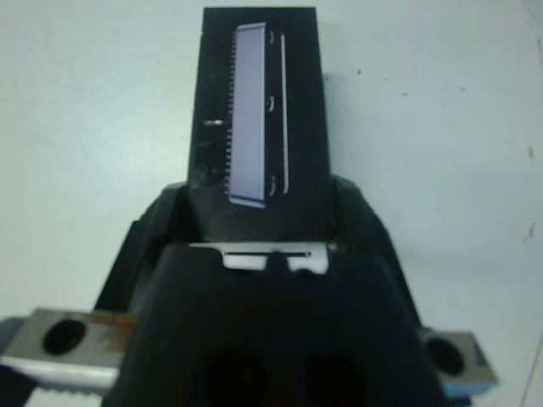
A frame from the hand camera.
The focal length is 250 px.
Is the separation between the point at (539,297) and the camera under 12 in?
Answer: Yes.
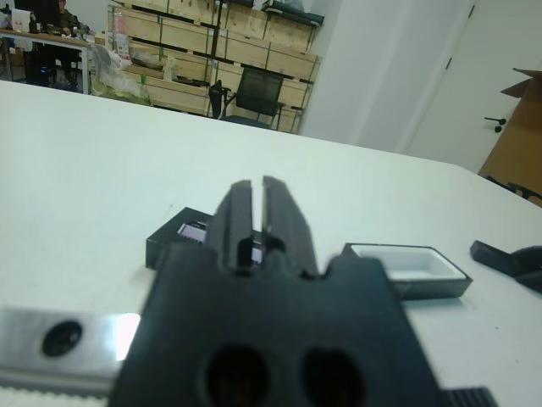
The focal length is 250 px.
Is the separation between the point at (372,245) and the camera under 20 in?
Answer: Yes.
